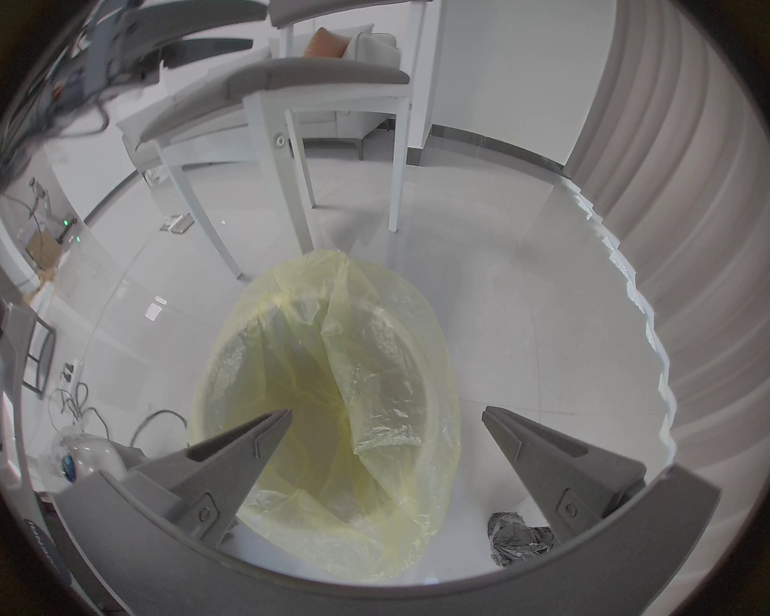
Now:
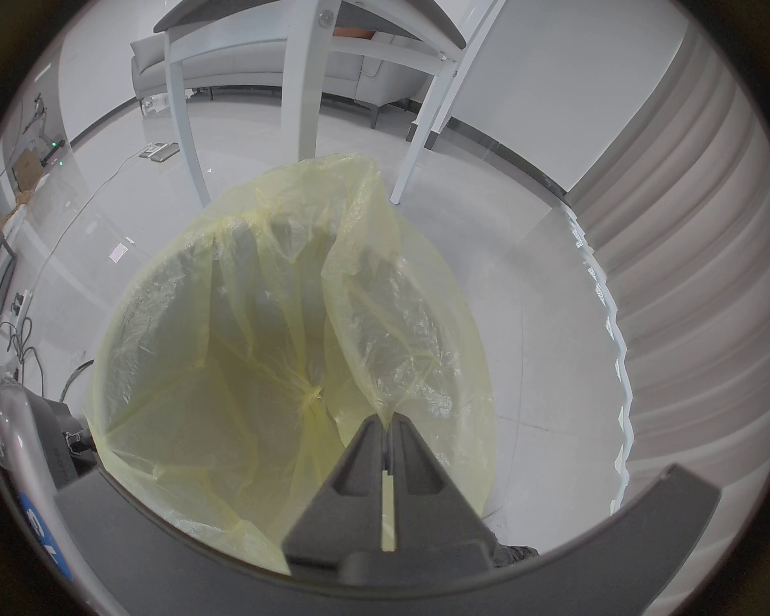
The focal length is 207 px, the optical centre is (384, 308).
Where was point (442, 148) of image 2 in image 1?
[431, 160]
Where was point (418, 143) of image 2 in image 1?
[399, 175]
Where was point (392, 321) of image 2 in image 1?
[374, 353]
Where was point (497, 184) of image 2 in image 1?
[491, 180]
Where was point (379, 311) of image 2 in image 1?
[365, 348]
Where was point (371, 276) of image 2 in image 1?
[357, 328]
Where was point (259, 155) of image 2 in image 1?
[268, 211]
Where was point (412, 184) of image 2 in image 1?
[407, 207]
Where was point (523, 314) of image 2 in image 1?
[534, 306]
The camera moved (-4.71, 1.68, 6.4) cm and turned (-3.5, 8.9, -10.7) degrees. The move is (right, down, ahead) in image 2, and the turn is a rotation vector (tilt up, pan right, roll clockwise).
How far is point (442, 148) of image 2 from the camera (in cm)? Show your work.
Match in image 1: (431, 160)
Lens distortion: too large to triangulate
Estimated depth ≈ 92.8 cm
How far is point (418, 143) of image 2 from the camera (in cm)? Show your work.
Match in image 1: (399, 175)
Lens distortion: too large to triangulate
Estimated depth ≈ 39.9 cm
